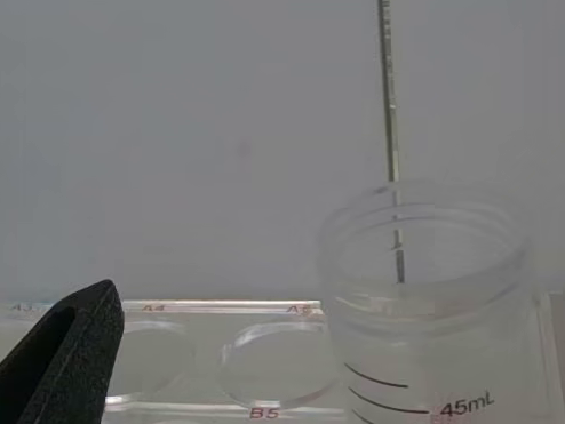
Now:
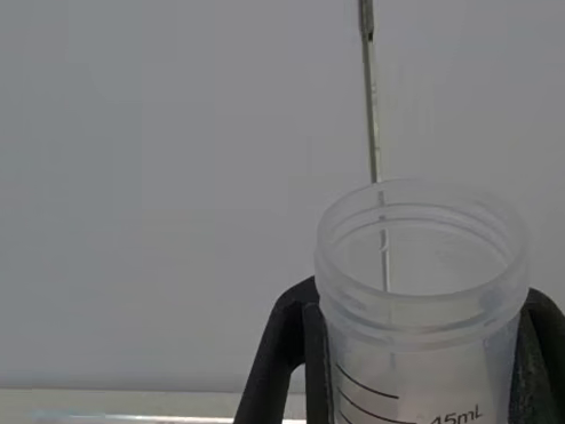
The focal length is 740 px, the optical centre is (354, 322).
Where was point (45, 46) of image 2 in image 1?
out of view
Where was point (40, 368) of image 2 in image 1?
[13, 256]
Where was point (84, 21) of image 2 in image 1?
out of view
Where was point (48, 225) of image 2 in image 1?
[14, 87]
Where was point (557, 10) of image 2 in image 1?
out of view
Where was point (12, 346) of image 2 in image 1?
out of view
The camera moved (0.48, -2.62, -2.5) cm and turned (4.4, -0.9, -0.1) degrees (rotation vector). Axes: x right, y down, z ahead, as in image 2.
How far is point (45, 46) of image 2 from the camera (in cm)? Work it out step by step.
Same point in image 1: out of view, so can't triangulate
Estimated depth ≈ 26.2 cm
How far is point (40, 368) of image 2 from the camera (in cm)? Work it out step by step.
Same point in image 1: (13, 256)
Lens distortion: small
Corrected for the turn = (13, 256) rotated by (-4.4, 0.9, 0.1) degrees = (28, 313)
Shift in y = 313 - 368 = -55 px
Pixels from centre = 313 - 322 = -9 px
Depth = (focal length * move down - pixels from centre * move ahead) / shift = (740 * (-2.62) - (-9) * (-2.5)) / (-55) = (-1938.8 - 22.5) / (-55) = -1961.3 / (-55) = 35.7 cm
